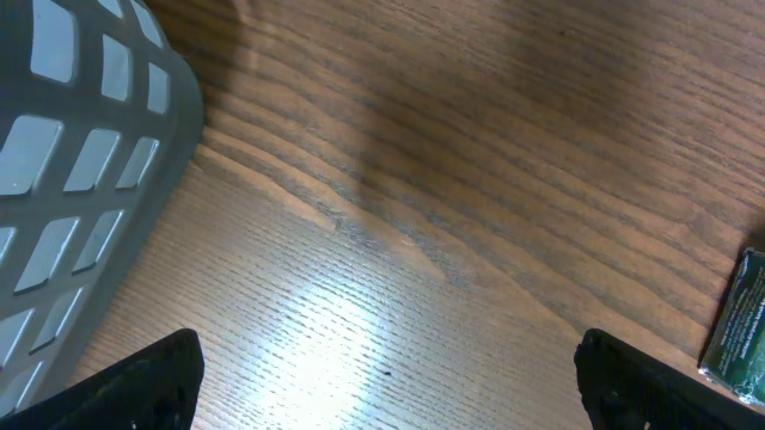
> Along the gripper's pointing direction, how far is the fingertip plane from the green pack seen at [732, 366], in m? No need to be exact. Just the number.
0.05
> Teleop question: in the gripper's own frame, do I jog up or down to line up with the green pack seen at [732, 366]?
down
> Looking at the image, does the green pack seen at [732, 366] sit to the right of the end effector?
yes
